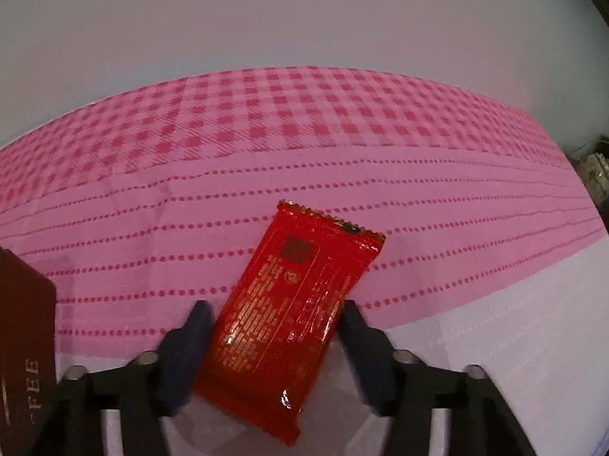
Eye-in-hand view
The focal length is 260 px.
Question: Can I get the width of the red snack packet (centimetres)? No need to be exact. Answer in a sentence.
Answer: The red snack packet is approximately 5 cm in width.

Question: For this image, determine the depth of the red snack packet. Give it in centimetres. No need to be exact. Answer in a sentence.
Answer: In this image, the depth of the red snack packet is roughly 11 cm.

